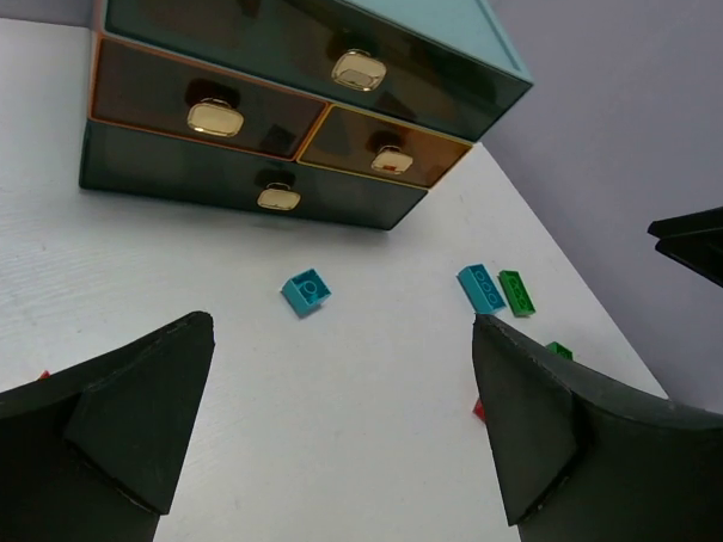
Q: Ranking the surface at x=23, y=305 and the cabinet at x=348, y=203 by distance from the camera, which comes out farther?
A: the cabinet at x=348, y=203
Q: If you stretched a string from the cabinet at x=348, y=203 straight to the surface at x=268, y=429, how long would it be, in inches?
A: approx. 9.6 in
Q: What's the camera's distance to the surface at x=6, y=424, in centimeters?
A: approx. 6.3 cm
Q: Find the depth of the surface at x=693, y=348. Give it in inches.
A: approx. 28.4 in
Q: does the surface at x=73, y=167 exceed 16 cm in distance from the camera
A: yes
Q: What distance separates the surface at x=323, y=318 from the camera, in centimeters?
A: approx. 45.5 cm
